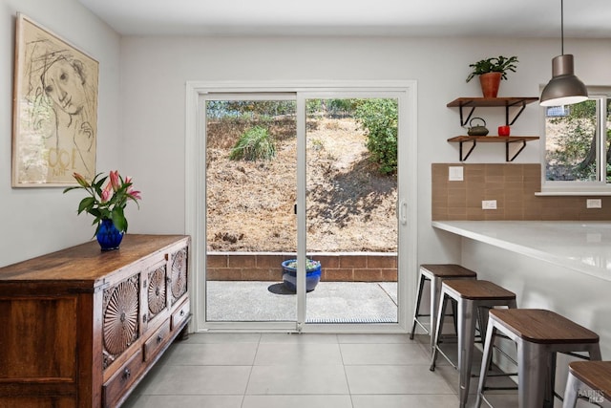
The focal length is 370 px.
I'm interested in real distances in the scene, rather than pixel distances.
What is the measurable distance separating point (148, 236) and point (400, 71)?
2493mm

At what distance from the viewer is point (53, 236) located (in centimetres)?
230

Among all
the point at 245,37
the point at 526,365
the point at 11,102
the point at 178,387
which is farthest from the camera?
the point at 245,37

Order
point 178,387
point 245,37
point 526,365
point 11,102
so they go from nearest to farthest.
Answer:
1. point 526,365
2. point 11,102
3. point 178,387
4. point 245,37

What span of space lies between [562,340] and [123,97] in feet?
11.1

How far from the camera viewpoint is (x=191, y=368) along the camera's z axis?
2559mm

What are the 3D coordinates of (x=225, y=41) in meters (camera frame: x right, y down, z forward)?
(-0.68, -1.38, 3.13)

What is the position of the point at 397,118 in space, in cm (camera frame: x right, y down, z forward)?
(79, -73, 319)

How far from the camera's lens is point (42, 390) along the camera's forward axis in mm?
1615

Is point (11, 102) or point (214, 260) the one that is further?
point (214, 260)

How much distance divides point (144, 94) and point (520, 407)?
3.29m

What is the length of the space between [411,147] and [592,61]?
168 centimetres

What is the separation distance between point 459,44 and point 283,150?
175 cm

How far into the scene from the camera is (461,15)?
2.76 meters

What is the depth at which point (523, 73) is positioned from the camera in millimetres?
3125

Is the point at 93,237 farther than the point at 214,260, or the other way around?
the point at 214,260

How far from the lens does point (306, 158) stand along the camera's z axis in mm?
3201

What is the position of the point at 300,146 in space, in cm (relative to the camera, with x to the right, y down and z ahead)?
(-5, -49, 317)

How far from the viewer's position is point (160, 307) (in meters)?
2.48

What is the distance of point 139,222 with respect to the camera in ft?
10.3

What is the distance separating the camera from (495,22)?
9.39 ft

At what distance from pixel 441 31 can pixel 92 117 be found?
9.13 feet

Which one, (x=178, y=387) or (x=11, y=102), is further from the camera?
(x=178, y=387)
